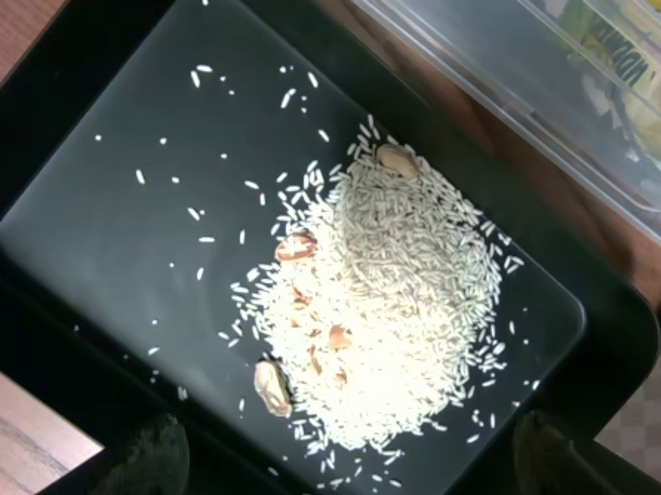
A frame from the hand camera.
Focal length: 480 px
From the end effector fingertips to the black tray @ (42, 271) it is seven inches.
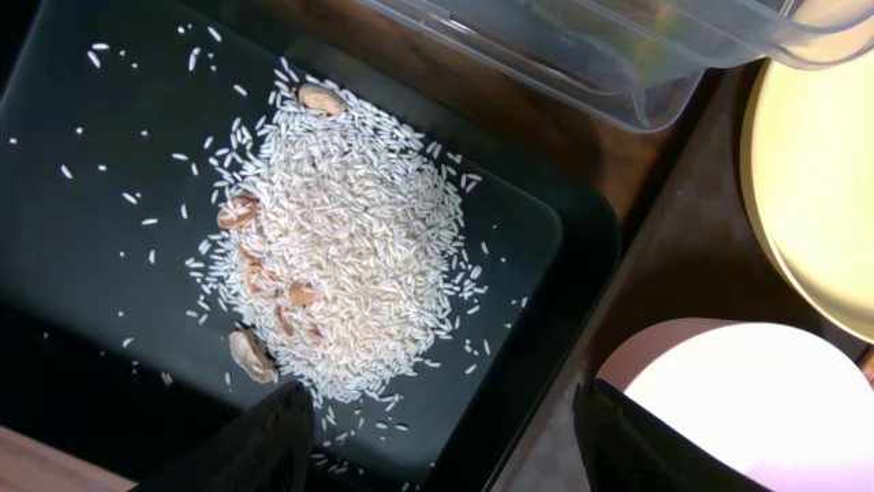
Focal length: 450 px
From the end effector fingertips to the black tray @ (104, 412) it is seven inches.
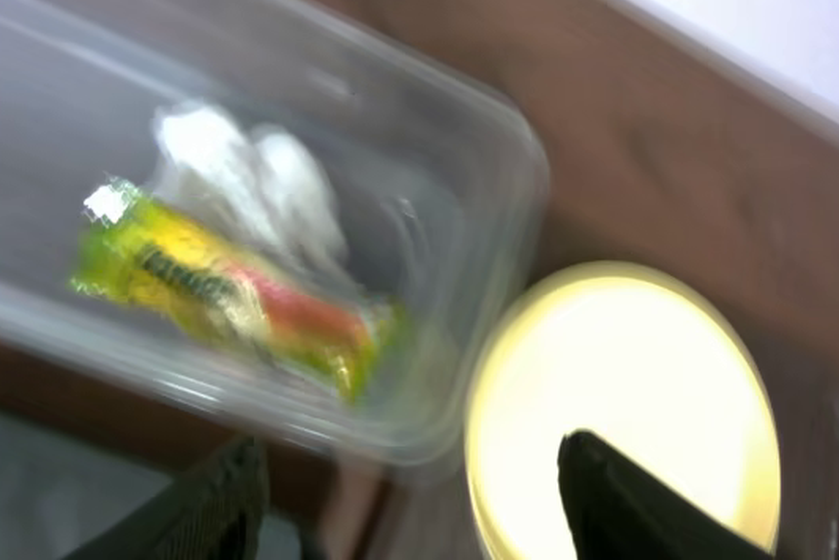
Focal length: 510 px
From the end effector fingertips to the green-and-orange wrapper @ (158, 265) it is six inches.
